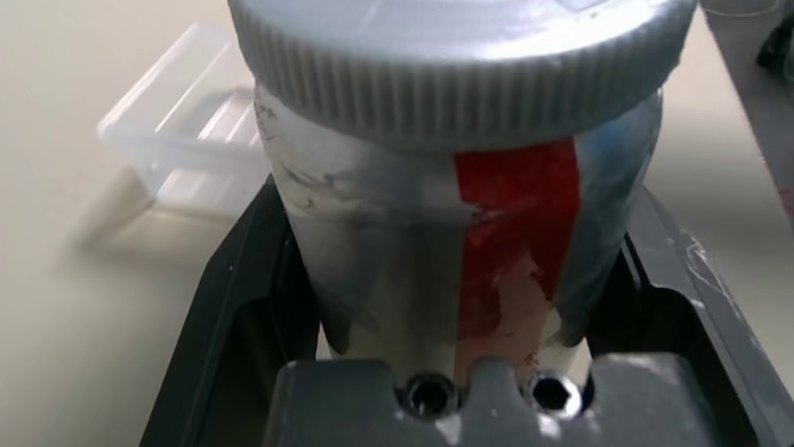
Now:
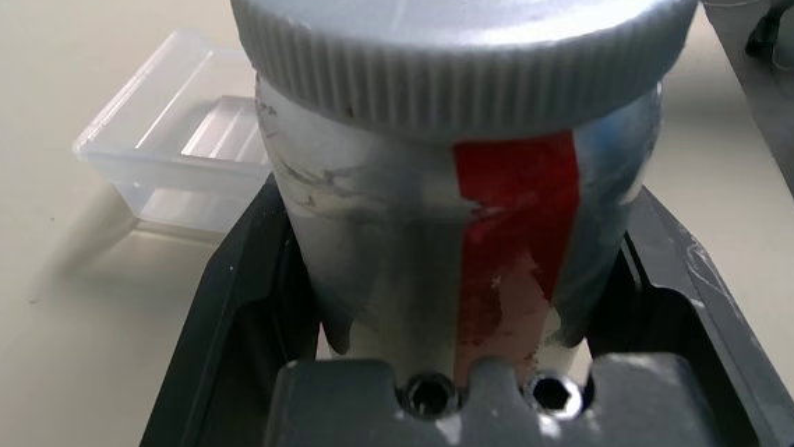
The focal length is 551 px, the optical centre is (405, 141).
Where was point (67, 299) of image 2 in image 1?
[87, 272]
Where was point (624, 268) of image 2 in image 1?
on the gripper
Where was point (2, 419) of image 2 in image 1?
[26, 379]
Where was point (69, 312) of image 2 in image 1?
[88, 283]
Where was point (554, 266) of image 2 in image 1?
on the gripper
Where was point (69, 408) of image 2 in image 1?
[87, 371]
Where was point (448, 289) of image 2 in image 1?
on the gripper
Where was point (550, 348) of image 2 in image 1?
on the gripper
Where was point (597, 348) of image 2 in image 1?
on the gripper
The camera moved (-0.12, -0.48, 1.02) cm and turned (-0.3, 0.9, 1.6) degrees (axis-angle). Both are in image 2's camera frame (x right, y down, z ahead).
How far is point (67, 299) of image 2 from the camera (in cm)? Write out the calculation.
In image 1: (87, 272)
Lens distortion: small
Corrected for the turn = (87, 272) rotated by (0.3, -0.9, -1.6) degrees = (80, 279)
Disparity in y = 279 - 299 = -20 px
Pixels from centre = 279 - 141 = 138 px
Depth = (focal length * move down - pixels from centre * move ahead) / disparity = (551 * (-0.48) - 138 * 1.02) / (-20) = (-264.48 - 140.76) / (-20) = -405.24 / (-20) = 20.3 cm
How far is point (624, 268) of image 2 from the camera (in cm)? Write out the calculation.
In image 1: it moves with the camera, so can't triangulate
Depth: about 8.2 cm
